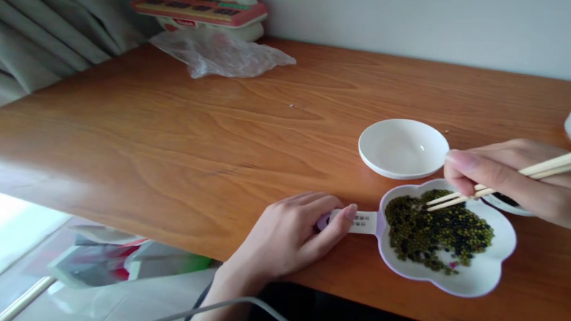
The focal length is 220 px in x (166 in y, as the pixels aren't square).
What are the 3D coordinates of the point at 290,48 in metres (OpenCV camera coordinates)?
(0.010, -0.364, 0.546)

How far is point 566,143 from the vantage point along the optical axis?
0.223 meters

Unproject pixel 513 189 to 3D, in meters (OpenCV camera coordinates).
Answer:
(0.128, 0.025, 0.098)

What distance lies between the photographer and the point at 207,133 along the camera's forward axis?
0.424 meters

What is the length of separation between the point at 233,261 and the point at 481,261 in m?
0.252

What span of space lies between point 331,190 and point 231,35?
1.578ft

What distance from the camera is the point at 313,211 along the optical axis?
0.238 m

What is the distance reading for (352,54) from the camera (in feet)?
1.608

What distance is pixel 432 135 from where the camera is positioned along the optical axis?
0.250 meters

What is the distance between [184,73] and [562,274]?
0.757 m

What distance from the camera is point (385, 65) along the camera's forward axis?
0.448 m

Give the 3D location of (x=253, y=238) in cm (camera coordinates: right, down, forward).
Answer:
(-2.6, 10.4, 26.1)

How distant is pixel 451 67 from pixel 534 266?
1.652 ft

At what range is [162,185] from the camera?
37.6cm

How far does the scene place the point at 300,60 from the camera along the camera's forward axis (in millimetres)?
513

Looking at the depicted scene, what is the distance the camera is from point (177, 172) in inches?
15.11

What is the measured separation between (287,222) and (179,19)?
61.0 cm
